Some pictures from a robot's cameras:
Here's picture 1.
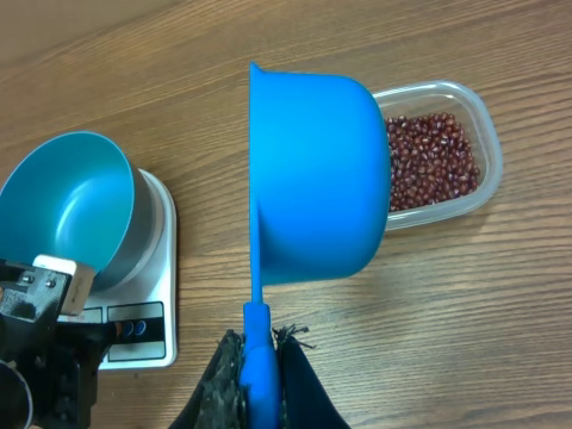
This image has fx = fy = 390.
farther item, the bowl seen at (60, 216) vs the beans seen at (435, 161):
the bowl
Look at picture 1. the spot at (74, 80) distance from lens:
54.7 centimeters
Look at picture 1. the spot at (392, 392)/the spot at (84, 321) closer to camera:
the spot at (392, 392)
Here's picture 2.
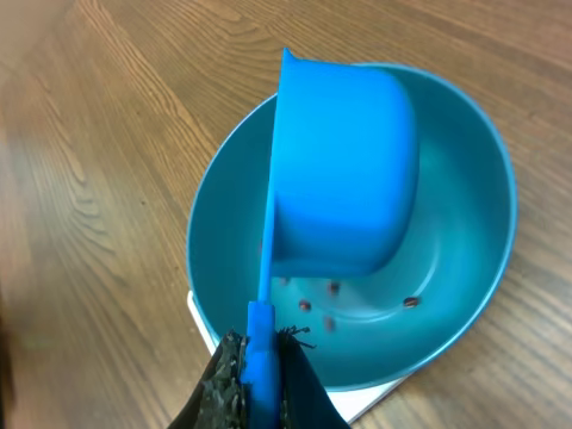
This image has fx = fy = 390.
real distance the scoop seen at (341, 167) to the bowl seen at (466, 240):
14.2 centimeters
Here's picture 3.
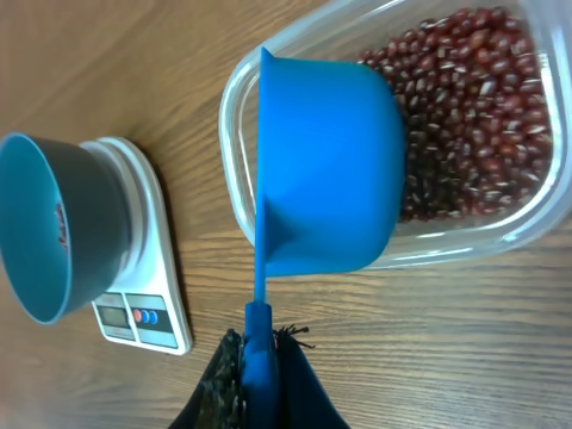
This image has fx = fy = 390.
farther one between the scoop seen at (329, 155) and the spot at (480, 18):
the spot at (480, 18)
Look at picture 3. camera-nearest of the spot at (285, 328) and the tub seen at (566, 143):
the tub seen at (566, 143)
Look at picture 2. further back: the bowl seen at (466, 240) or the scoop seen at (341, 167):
the bowl
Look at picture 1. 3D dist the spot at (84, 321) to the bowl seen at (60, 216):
11.9 centimeters
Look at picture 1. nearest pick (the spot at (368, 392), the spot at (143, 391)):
the spot at (368, 392)
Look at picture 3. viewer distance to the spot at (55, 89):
47.8 centimeters
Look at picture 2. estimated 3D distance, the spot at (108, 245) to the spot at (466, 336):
35.7 centimeters
